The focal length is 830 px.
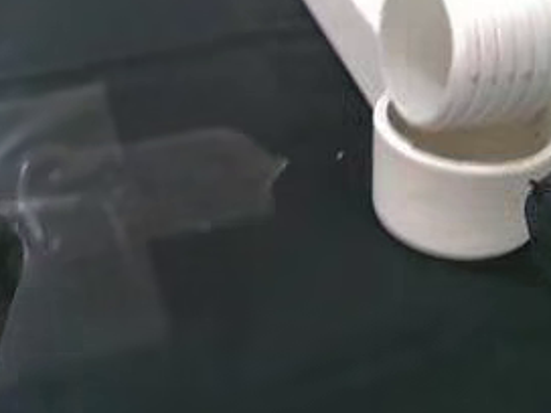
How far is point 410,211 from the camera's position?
258mm

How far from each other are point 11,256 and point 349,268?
0.180m

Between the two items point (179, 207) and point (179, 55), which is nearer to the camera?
point (179, 207)

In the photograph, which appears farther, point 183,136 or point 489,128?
point 183,136

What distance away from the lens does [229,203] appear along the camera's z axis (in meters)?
0.298

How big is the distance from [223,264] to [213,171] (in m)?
0.052

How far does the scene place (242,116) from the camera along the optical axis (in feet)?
1.131

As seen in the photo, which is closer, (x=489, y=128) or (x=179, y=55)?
(x=489, y=128)

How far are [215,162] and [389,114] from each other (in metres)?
0.088

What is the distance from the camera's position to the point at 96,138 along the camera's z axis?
335 mm

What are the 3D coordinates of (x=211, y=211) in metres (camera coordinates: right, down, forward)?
(-0.023, 0.002, 0.294)

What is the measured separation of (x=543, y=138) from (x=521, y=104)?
0.068ft

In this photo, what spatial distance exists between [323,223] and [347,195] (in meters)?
0.017

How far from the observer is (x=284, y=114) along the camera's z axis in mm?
343

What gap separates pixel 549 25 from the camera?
0.221 metres

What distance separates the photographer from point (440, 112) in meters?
0.230

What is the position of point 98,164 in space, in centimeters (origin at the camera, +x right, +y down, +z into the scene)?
(-6.9, -1.6, 31.9)

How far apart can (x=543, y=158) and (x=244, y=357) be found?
0.103m

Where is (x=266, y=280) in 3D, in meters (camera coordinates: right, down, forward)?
(-0.003, 0.023, 0.266)

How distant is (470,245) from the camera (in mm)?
264

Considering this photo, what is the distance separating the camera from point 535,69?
0.749 feet
